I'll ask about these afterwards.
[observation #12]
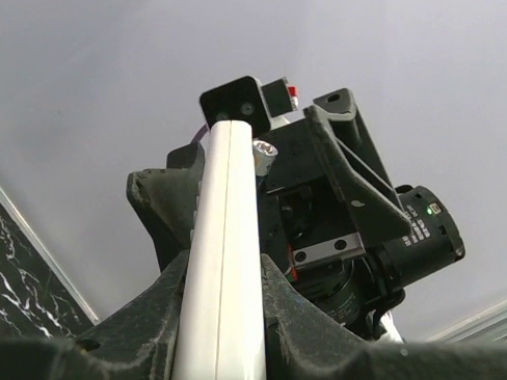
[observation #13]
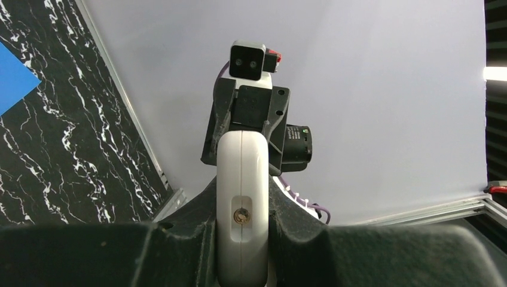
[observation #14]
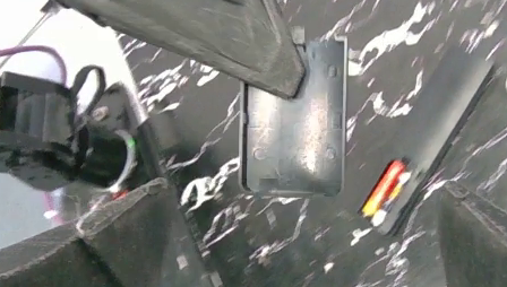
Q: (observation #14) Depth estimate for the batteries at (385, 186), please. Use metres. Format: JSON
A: {"value_m": 0.350}
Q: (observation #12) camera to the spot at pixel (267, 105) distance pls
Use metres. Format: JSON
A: {"value_m": 0.301}
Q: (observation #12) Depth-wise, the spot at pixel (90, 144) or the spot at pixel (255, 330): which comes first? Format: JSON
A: {"value": "spot at pixel (255, 330)"}
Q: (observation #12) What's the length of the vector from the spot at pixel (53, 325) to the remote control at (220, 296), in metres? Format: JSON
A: {"value_m": 0.707}
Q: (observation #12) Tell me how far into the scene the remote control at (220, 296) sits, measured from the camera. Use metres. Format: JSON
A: {"value_m": 0.088}
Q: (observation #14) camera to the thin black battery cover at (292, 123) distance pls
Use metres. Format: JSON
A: {"value_m": 0.172}
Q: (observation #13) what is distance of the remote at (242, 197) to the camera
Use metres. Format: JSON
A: {"value_m": 0.081}
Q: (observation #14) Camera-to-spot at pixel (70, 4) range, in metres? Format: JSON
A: {"value_m": 0.162}
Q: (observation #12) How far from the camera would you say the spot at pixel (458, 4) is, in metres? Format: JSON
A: {"value_m": 0.728}
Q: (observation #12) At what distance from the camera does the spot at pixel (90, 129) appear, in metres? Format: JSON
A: {"value_m": 0.788}
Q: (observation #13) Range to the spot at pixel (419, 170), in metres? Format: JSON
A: {"value_m": 0.772}
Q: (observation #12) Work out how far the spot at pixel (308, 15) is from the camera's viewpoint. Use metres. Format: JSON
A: {"value_m": 0.738}
